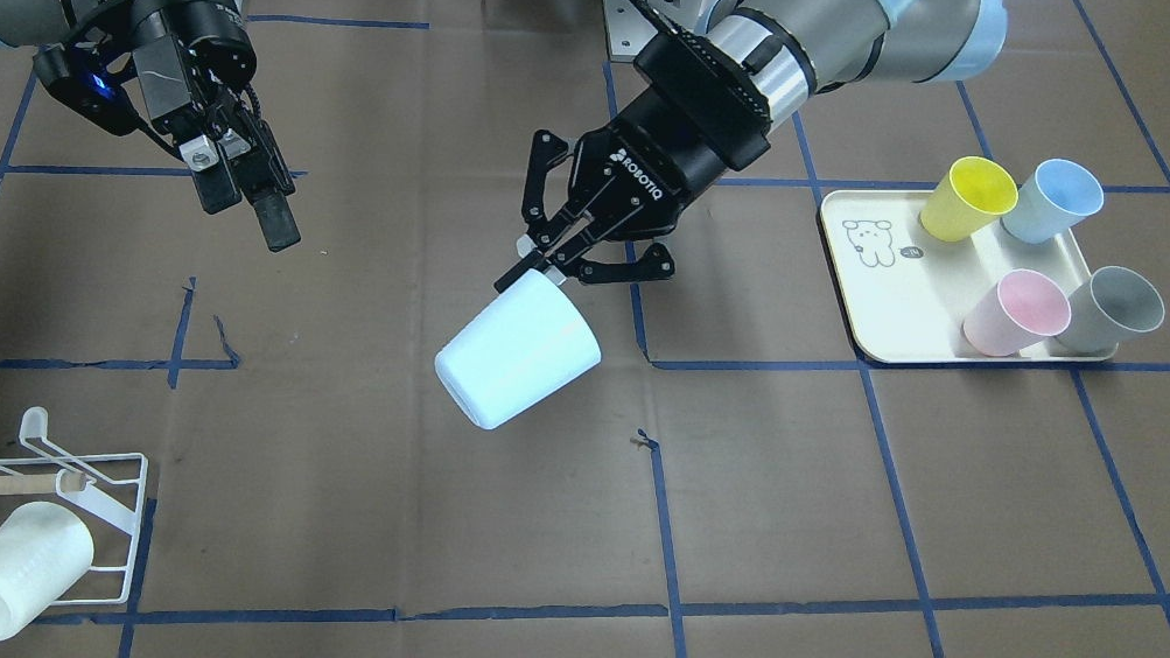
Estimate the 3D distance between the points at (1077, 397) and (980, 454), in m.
0.139
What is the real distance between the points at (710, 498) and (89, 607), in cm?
58.3
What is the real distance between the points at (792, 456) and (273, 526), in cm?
51.9
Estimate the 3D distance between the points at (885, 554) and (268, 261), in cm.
69.5
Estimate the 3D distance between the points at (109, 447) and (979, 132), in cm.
108.9
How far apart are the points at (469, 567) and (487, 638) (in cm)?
6.2
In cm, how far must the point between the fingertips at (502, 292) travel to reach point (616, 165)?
10.9
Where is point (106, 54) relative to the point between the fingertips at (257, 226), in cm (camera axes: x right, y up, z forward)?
-11.2, 11.7, 4.0
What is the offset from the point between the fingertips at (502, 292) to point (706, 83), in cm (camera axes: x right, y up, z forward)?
10.9, 11.8, -8.4
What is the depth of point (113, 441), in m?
0.798
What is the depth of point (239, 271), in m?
0.900
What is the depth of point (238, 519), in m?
0.769
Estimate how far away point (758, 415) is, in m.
0.842
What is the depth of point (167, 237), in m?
0.913
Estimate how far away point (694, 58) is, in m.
0.442
